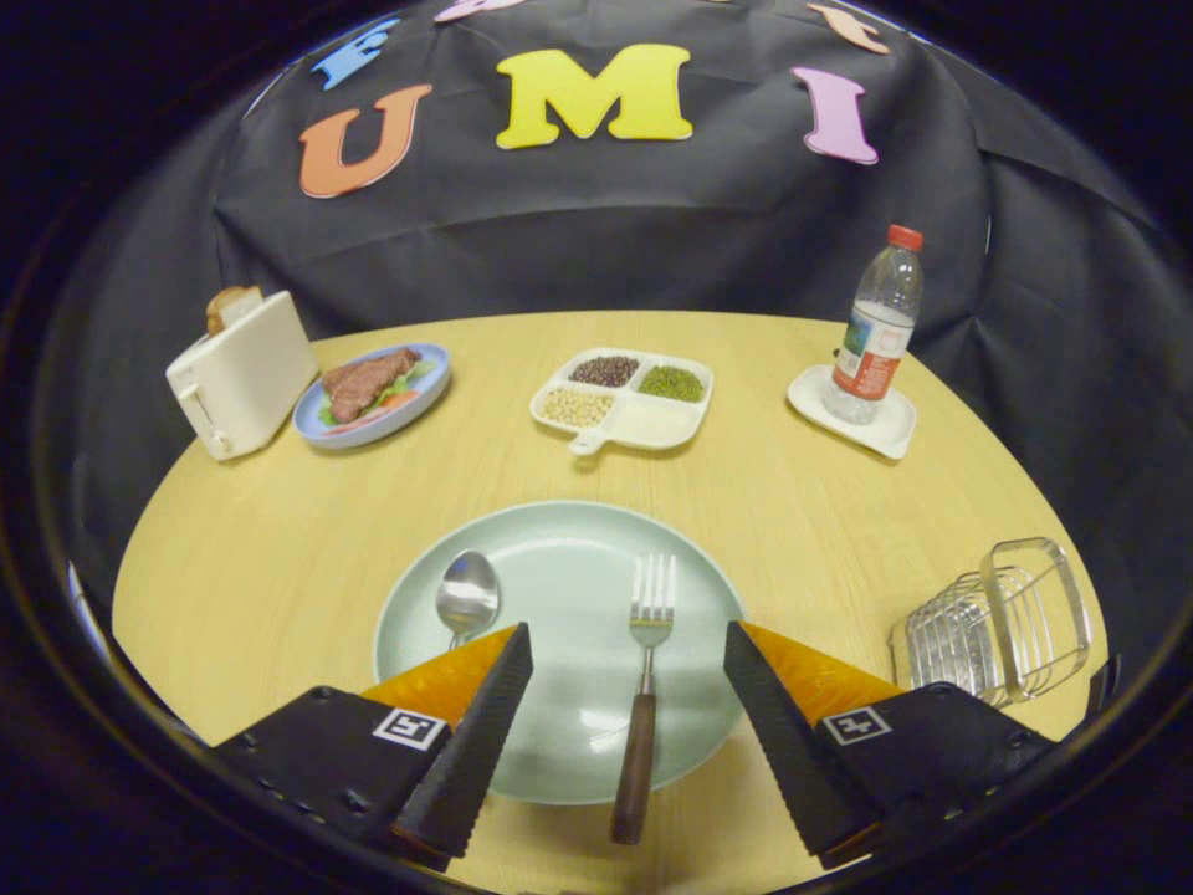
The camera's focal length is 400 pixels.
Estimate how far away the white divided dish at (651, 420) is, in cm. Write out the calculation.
Real span ≈ 17.0 cm
Opposite edges: (534, 394), (705, 414)
Span in the image = √((705 - 534)² + (414 - 394)²) = 172 px
Depth = focal length · real span / span in the image = 400 · 17.0 / 172 = 39.5 cm
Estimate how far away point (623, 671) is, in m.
0.185
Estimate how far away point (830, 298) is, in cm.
73.8
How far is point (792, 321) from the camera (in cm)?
62.8
